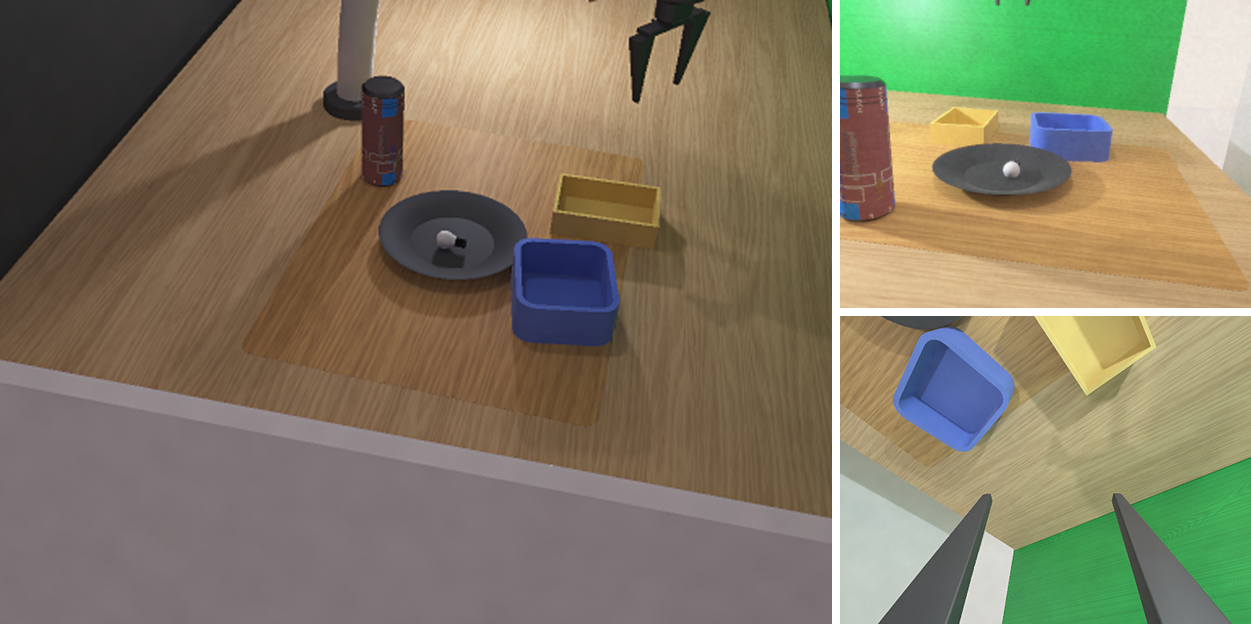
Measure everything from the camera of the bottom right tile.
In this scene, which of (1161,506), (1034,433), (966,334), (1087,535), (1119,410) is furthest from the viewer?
(1087,535)

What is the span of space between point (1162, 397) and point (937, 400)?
0.320 m

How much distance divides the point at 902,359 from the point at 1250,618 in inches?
20.93

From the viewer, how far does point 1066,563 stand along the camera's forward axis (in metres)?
0.448

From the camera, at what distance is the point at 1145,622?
0.301m

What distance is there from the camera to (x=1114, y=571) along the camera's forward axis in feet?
1.229

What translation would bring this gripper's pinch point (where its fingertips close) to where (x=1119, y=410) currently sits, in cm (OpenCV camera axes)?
(10.6, -10.1, 19.5)

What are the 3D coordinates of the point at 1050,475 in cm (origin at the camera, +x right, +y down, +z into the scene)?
(0.8, 1.1, 39.1)

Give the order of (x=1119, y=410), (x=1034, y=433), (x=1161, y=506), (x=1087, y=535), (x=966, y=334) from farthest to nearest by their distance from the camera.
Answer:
(x=1087, y=535) → (x=1161, y=506) → (x=1034, y=433) → (x=1119, y=410) → (x=966, y=334)

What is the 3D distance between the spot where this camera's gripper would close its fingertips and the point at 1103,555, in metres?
0.352

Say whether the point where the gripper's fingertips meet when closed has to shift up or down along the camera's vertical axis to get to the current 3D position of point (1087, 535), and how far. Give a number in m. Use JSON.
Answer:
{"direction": "down", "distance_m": 0.131}

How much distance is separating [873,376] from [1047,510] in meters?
0.368

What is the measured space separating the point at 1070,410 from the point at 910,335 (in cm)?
22.1

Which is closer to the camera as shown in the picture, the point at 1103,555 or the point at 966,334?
the point at 966,334

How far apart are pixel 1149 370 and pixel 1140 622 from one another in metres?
0.355

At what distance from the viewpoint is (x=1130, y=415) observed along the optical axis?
1.014 feet

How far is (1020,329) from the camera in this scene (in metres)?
0.245

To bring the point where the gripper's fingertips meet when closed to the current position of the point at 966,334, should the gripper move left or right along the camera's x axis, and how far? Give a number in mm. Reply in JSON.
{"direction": "left", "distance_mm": 97}

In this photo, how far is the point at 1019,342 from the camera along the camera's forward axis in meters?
0.253

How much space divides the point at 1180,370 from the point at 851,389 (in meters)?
0.452

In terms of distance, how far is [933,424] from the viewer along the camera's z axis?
29.0cm

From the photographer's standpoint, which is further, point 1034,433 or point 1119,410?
point 1034,433

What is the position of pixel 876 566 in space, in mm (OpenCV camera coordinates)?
(-378, 216, 464)

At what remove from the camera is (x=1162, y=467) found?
370 millimetres

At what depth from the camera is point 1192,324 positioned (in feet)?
0.776

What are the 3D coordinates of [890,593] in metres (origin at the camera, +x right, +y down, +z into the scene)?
(-0.345, 0.275, 0.463)
